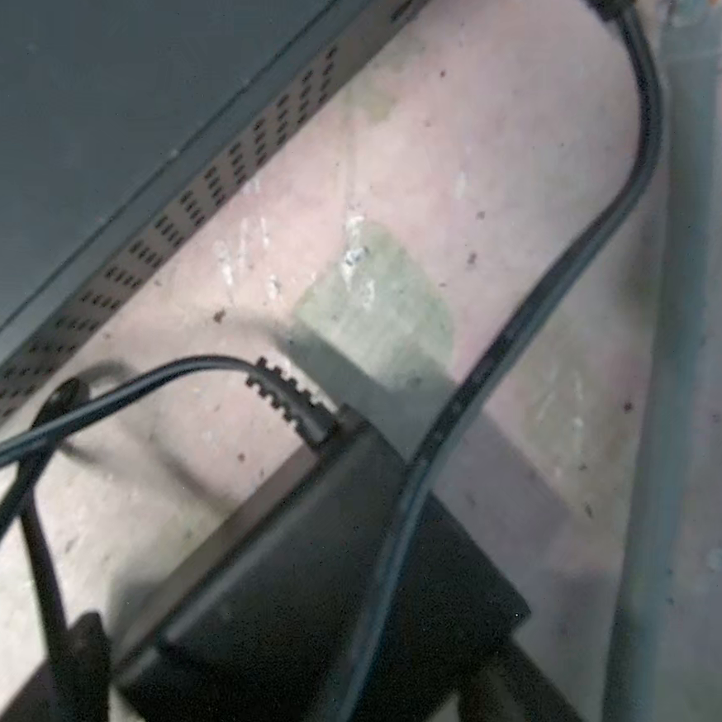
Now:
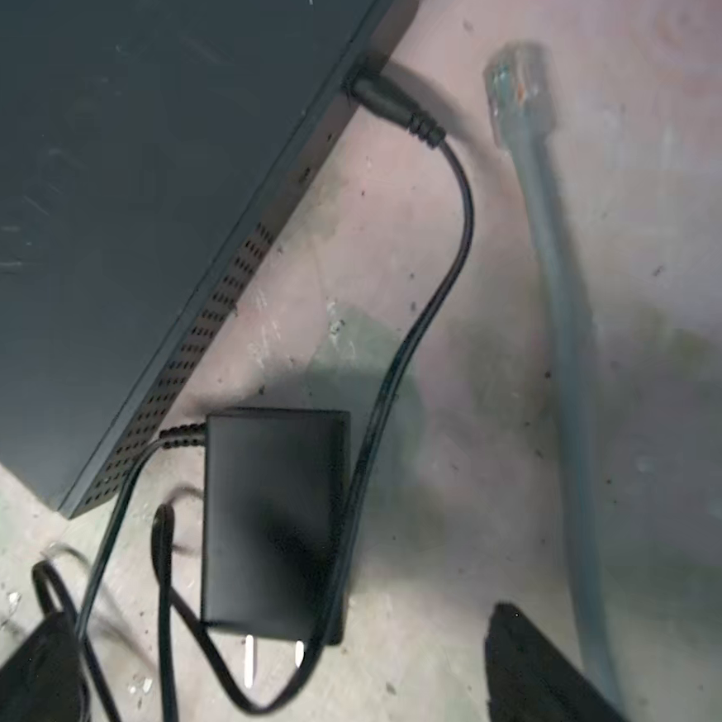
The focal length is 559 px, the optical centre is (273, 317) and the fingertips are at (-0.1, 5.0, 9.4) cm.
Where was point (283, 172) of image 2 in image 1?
out of view
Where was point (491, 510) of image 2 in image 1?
[507, 570]
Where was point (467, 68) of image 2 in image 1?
out of view
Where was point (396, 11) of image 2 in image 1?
out of view
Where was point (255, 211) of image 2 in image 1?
[323, 34]
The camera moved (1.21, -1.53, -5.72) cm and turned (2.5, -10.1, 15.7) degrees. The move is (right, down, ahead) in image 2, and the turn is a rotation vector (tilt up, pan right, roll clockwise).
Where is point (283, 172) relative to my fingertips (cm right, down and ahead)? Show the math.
In image 1: out of view, so can't triangulate
Depth by eye: about 13.8 cm
Right of the camera: about 0.3 cm
Down from the camera: about -3.4 cm
Offset = (right, down, depth) - fingertips = (0.3, -3.4, 13.8) - (-0.1, 5.0, 9.4) = (0.4, -8.4, 4.4) cm
Would the fingertips close on that exact spot? no
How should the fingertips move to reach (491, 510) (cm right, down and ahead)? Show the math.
In image 1: (507, 570)
Lens distortion: small
With the camera's turn undone = (507, 570) rotated by (-2.5, 10.1, -15.7) degrees = (713, 532)
Parallax in x = 713 - 491 = 222 px
Pixels from centre = 713 - 273 = 440 px
Depth = (focal length * move right - pixels from centre * move ahead) / parallax = (559 * 1.21 - 440 * (-5.72)) / 222 = (676.39 - (-2516.8)) / 222 = 3193.19 / 222 = 14.4 cm
Right of the camera: about 5.6 cm
Down from the camera: about 4.6 cm
Offset = (right, down, depth) - fingertips = (5.6, 4.6, 14.4) - (-0.1, 5.0, 9.4) = (5.7, -0.4, 5.0) cm
Would the fingertips close on that exact spot? no
